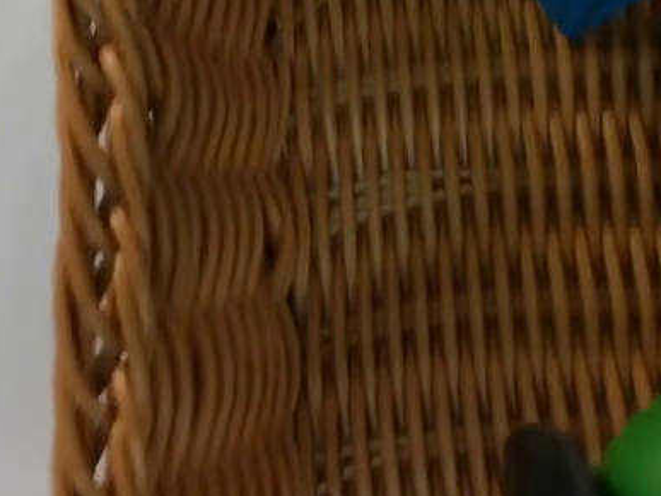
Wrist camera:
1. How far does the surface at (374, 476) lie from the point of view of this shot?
20.2 cm
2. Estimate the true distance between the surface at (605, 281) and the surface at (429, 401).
4.2 cm
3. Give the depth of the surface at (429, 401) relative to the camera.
20.3 cm
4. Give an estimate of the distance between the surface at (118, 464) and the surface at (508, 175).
9.8 cm
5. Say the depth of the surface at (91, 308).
15.7 cm
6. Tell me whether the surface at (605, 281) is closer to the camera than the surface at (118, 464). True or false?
False
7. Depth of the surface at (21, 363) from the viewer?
21.8 cm
